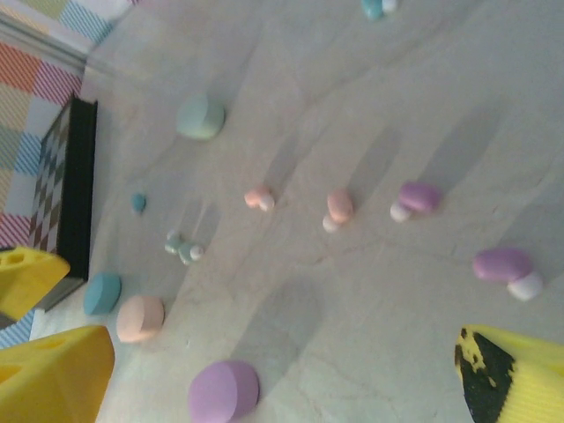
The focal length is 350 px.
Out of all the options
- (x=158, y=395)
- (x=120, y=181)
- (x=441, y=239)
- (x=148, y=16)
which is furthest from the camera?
(x=148, y=16)

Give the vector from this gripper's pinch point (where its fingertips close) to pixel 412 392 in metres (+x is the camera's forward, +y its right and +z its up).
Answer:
(0.083, 0.068, -0.057)

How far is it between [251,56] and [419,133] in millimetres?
201

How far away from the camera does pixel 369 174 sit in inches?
8.63

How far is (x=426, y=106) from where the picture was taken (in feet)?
0.664

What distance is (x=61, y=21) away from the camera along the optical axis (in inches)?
27.73

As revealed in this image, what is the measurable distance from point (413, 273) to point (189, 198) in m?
0.244

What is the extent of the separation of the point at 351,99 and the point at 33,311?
749mm

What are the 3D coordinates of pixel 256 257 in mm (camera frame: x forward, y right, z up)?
(274, -17, -36)

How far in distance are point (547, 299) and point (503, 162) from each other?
6.6 centimetres

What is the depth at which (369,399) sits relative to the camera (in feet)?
0.624

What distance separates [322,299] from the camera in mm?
224

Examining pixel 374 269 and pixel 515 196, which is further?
pixel 374 269

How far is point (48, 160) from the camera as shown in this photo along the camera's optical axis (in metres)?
0.650

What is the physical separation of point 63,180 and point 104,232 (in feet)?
0.441

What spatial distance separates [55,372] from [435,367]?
16.6 cm

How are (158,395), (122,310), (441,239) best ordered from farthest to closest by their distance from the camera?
(122,310) > (158,395) > (441,239)

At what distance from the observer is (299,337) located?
0.231 meters

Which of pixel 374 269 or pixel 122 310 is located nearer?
pixel 374 269

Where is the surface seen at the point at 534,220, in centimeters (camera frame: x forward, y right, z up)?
(15.6, 11.7, -0.4)

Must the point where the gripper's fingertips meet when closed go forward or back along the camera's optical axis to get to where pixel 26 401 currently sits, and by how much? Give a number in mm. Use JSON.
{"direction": "back", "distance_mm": 29}

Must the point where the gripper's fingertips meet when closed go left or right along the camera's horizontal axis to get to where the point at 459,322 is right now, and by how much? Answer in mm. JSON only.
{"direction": "right", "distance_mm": 88}

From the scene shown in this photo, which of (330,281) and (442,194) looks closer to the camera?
(442,194)

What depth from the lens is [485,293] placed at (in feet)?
0.537

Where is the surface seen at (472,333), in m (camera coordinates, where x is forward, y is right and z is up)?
(0.085, 0.048, -0.030)

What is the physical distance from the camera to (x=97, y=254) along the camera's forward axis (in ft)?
1.638

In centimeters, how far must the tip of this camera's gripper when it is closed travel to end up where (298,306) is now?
14.7
